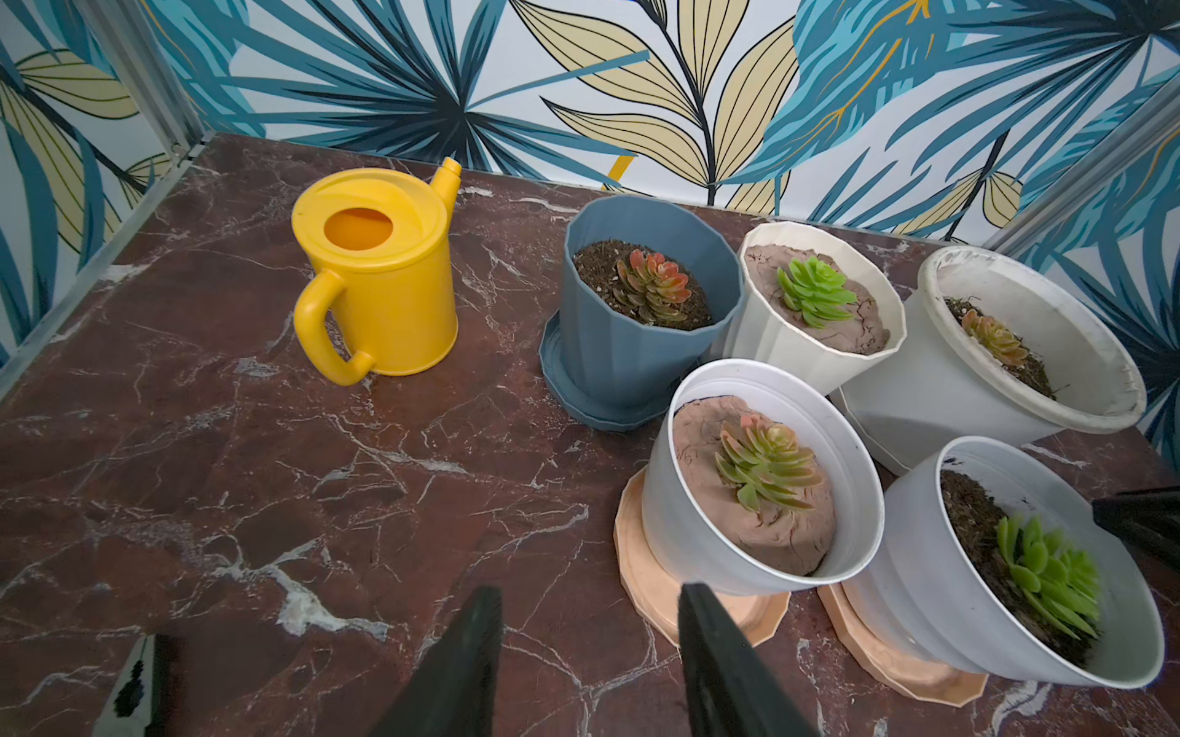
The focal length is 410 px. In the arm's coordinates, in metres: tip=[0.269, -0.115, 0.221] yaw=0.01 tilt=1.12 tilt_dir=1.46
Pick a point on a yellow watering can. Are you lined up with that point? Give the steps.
Yellow watering can: at (376, 288)
Where the gripper would land if lowered straight down: (507, 657)
Offset right in the image ≈ -0.115 m
Offset up in the image ≈ 0.185 m
Image right, in the arm's axes = (cos(yaw), sin(yaw)) = (cos(0.01), sin(0.01)) = (1.000, 0.010)
Image up, in the arm's axes = (-sin(yaw), cos(yaw)) = (-0.010, 1.000)
Move = offset right × image right + offset up × image up = -0.115 × (1.000, 0.010) + 0.185 × (-0.010, 1.000) = (-0.117, 0.184) m
Target = tip + move = (0.269, -0.115) + (-0.117, 0.184) = (0.152, 0.069) m
Length of the move = √((-0.117)² + 0.184²) = 0.218 m
Lined up (within 0.02 m)? 0.218 ≥ 0.02, so no
